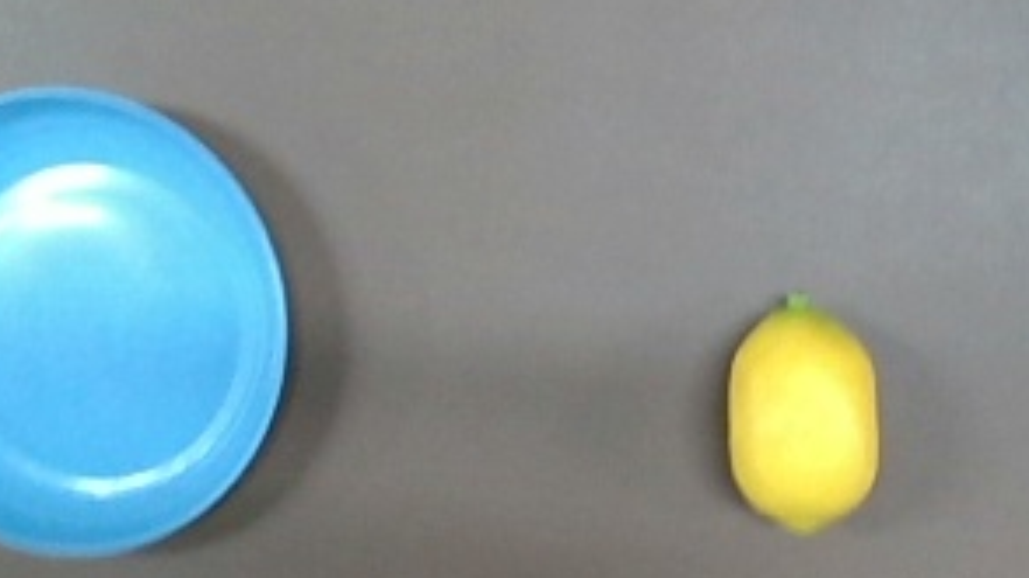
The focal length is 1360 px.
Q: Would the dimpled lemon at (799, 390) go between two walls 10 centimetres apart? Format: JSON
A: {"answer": true}
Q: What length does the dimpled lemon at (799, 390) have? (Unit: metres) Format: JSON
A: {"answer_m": 0.09}
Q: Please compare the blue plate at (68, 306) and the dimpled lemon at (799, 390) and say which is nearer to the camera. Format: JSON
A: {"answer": "dimpled lemon"}
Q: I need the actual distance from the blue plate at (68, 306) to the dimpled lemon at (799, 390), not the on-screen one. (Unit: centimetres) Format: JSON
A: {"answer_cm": 32}
